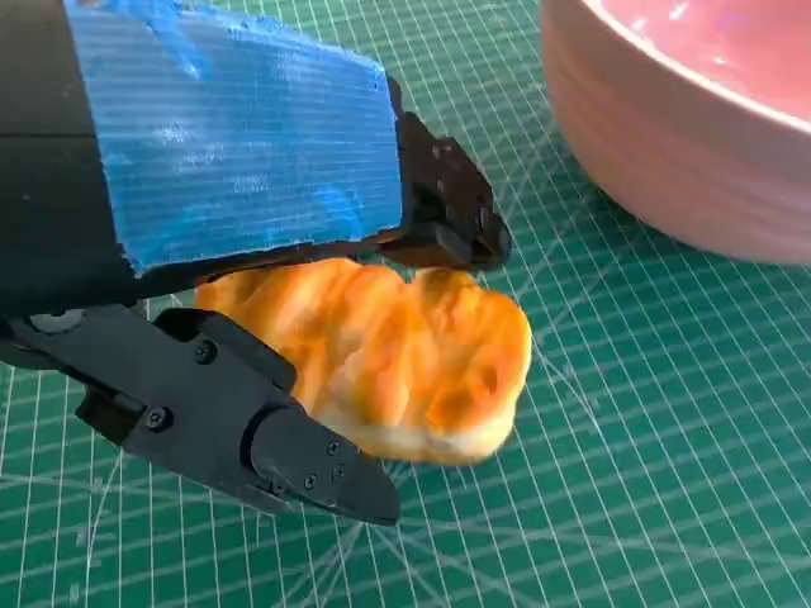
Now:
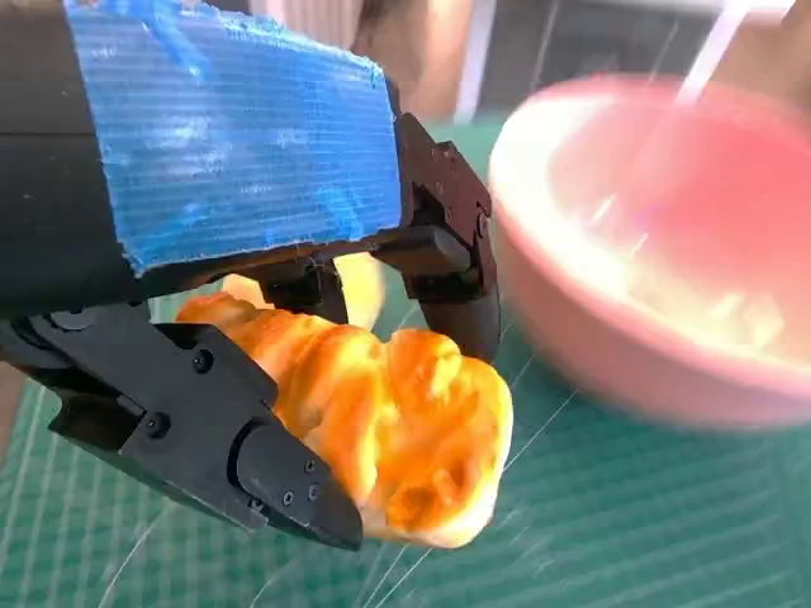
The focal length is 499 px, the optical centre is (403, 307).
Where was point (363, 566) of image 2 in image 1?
hidden
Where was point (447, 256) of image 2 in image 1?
on the gripper
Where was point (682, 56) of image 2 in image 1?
out of view
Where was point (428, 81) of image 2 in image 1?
out of view
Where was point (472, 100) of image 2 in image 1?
out of view
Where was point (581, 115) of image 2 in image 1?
out of view
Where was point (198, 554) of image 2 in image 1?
hidden
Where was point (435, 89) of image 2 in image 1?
out of view
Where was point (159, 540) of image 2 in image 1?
hidden
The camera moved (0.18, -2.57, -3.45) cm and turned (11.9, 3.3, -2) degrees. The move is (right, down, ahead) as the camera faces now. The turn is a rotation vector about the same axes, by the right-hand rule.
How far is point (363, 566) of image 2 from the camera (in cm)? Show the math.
Same point in image 1: hidden, so can't triangulate
Depth by eye ≈ 19.6 cm
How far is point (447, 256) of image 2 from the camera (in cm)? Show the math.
Same point in image 1: it moves with the camera, so can't triangulate
Depth by eye ≈ 11.6 cm
